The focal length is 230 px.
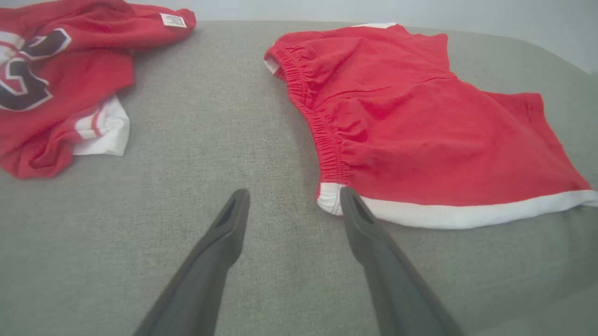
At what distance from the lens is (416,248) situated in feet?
0.619

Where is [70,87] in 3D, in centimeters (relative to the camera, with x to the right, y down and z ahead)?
(-20.3, -8.3, 19.0)

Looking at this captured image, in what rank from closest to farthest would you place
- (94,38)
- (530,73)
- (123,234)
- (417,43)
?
(123,234) < (94,38) < (417,43) < (530,73)

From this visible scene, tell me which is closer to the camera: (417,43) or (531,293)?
(531,293)

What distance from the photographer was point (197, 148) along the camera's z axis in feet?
0.659

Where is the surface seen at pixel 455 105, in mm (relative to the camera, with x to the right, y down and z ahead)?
(172, -83, 247)

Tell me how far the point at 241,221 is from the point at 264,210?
0.300ft

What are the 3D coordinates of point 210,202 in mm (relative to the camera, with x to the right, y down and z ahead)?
(-70, 18, 178)

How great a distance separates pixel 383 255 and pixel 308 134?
0.168 meters

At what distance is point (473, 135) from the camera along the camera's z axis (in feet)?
0.759

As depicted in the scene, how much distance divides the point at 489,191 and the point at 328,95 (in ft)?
0.573

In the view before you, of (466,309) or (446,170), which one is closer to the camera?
(466,309)

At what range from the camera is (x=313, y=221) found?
0.605ft

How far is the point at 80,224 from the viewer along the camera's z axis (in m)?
0.159

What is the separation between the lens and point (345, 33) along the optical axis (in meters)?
0.287

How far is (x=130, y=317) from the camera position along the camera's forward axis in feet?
0.460

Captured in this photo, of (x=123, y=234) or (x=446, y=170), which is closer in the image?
(x=123, y=234)

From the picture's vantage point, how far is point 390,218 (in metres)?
0.180

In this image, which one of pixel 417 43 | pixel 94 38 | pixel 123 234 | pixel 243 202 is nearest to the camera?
pixel 243 202

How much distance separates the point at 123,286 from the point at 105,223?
0.048 metres

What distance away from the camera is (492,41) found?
482mm

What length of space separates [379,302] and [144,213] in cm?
17.2

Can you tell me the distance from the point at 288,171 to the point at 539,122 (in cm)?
31.0
